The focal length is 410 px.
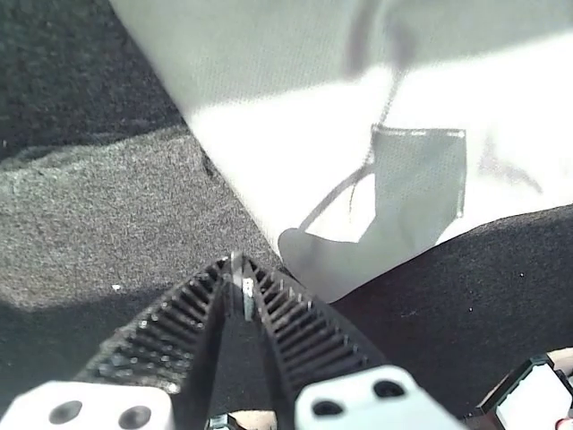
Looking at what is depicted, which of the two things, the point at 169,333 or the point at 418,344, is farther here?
the point at 418,344

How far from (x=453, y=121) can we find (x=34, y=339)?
0.25 metres

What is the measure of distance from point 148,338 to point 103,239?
0.13 metres

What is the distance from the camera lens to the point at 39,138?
178 millimetres

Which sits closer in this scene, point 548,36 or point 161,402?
point 161,402

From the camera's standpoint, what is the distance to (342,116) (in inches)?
7.04

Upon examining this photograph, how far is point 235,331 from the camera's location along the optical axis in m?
0.24

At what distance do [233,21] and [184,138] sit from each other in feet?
0.17

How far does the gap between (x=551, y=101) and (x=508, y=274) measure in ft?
0.30

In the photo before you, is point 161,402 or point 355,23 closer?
point 161,402

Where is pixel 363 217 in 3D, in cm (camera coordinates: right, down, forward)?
(4.3, 0.4, 20.3)

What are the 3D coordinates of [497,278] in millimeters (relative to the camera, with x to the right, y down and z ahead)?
(118, 37, 218)

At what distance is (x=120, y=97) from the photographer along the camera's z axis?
6.72 inches

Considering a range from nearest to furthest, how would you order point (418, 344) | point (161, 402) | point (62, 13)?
1. point (161, 402)
2. point (62, 13)
3. point (418, 344)

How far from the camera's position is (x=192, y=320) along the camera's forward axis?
0.328ft

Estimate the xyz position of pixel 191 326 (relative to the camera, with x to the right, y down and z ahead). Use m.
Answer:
(-0.020, 0.028, 0.097)

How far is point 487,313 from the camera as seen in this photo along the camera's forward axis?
0.752 feet

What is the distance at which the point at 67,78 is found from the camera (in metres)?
0.17

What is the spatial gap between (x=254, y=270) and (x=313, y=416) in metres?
0.06

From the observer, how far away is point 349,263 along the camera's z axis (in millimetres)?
215

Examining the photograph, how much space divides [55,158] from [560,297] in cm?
26.9

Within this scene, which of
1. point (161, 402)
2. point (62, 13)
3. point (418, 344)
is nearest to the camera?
point (161, 402)

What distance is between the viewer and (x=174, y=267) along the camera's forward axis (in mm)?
212
